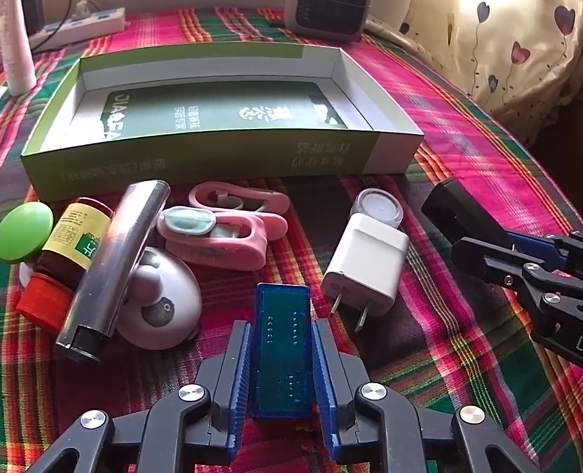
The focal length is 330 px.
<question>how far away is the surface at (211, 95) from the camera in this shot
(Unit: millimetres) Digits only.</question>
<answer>241</answer>
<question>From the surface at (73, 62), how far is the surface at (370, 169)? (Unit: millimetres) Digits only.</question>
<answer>338</answer>
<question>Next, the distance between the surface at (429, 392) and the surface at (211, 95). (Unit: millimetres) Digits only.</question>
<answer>251</answer>
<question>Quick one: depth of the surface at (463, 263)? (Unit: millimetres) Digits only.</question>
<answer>154</answer>
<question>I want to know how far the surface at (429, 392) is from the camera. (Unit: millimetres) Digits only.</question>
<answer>125</answer>
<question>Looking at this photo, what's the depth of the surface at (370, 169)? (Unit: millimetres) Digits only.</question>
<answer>208</answer>
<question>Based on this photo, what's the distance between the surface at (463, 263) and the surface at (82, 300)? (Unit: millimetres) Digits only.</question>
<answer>173</answer>
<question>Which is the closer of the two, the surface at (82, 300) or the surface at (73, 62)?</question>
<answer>surface at (82, 300)</answer>
